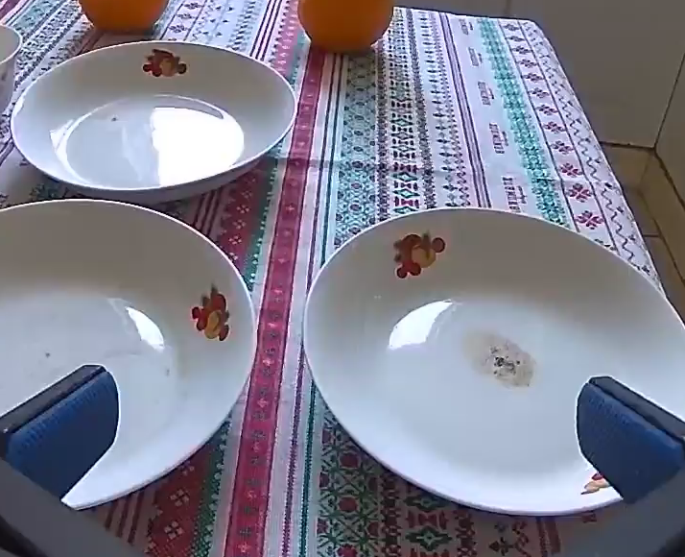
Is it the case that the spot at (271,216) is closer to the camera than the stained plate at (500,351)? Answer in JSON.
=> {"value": false}
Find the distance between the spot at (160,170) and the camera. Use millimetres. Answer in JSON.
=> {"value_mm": 423}
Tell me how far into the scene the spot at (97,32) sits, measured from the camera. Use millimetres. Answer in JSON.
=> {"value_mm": 581}
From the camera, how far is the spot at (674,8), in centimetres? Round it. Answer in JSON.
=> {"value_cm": 119}
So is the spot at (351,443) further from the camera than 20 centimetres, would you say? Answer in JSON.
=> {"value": true}
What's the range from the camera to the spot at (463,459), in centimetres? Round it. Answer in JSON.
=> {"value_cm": 29}
